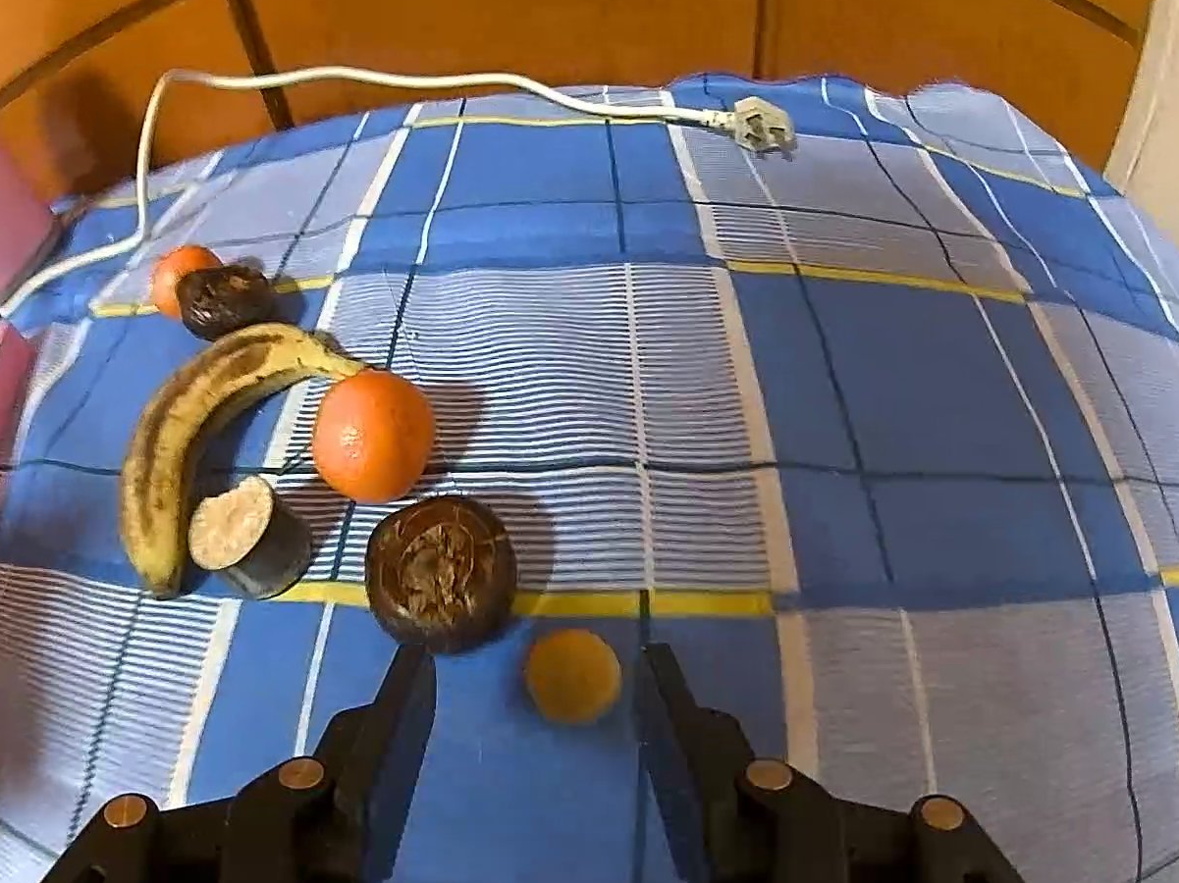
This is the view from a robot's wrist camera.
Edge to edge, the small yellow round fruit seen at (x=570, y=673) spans 2.3 centimetres.
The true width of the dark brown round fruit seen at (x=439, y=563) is 4.0 centimetres.
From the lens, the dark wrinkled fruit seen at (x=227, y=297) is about 23.0 centimetres away.
